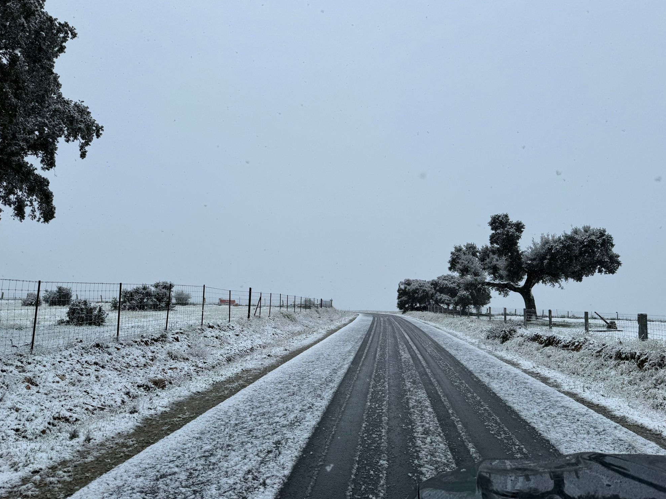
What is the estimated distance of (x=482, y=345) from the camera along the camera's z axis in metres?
16.4

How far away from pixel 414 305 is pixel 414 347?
58.2 meters

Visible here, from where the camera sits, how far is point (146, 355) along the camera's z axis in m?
9.58

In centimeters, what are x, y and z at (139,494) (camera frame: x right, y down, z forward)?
(-197, 251, 366)

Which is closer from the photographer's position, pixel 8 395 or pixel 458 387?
pixel 8 395

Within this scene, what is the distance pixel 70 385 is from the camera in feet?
23.0

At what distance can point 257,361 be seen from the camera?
1161cm

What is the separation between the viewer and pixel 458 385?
312 inches

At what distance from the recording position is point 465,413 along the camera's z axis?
19.6ft

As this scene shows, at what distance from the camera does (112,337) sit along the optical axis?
9.81m

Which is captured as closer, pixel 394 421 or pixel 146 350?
pixel 394 421

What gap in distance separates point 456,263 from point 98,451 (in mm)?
36364

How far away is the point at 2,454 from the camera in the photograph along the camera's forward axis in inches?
185

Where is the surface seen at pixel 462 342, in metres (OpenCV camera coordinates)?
(6.16, 4.42, 16.82)

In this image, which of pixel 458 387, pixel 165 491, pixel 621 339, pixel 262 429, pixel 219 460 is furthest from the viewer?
pixel 621 339

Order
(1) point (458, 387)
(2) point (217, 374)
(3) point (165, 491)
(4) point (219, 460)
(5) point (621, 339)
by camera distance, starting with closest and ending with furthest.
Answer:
1. (3) point (165, 491)
2. (4) point (219, 460)
3. (1) point (458, 387)
4. (2) point (217, 374)
5. (5) point (621, 339)

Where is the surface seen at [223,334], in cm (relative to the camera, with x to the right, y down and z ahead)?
(-427, 335, 1399)

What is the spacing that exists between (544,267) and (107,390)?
33324 millimetres

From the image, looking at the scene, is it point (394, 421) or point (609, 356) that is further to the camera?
point (609, 356)

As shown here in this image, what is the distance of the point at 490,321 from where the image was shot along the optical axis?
24.1 m

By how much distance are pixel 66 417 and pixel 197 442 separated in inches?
111

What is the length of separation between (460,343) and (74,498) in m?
15.3

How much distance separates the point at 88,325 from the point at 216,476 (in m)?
13.1
